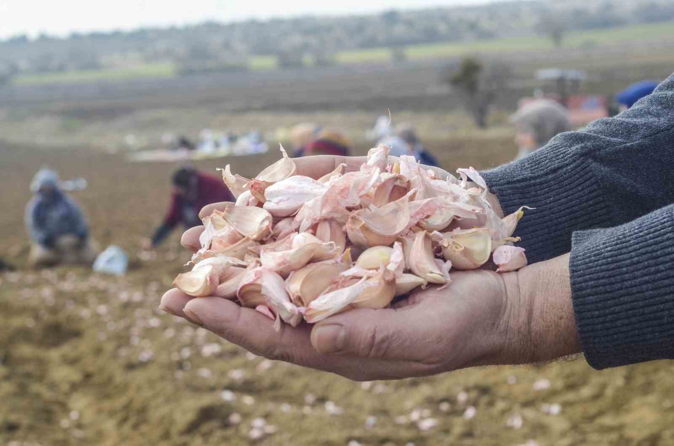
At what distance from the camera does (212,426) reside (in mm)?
3746

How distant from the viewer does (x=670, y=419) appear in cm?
303

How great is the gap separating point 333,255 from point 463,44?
70828 mm

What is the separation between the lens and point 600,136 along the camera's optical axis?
6.68ft

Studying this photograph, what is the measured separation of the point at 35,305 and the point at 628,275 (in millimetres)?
5513

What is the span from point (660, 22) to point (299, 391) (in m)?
79.1

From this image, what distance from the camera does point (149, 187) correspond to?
13703 millimetres

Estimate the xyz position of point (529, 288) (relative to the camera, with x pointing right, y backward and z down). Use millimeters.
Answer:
(470, -1768, 159)

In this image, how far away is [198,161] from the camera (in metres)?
16.9

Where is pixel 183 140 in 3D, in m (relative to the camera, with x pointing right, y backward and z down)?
(-1.71, -8.07, -0.93)

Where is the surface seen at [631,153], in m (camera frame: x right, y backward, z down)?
(0.82, -2.01, -0.19)

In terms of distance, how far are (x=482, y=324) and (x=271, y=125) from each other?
23.0 m

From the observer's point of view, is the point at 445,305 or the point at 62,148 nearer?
the point at 445,305

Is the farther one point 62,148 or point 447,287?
point 62,148

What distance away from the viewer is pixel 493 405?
3.69 m

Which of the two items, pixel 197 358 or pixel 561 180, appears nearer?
pixel 561 180

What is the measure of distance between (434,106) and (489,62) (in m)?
13.3

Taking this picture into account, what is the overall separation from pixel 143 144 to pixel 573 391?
68.1 feet

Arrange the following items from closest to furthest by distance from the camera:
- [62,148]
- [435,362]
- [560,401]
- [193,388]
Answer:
1. [435,362]
2. [560,401]
3. [193,388]
4. [62,148]

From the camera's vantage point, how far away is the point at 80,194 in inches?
524

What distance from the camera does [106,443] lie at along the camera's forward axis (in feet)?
12.7

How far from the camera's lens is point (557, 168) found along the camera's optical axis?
2.05 metres

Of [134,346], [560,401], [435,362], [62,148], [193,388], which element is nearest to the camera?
[435,362]
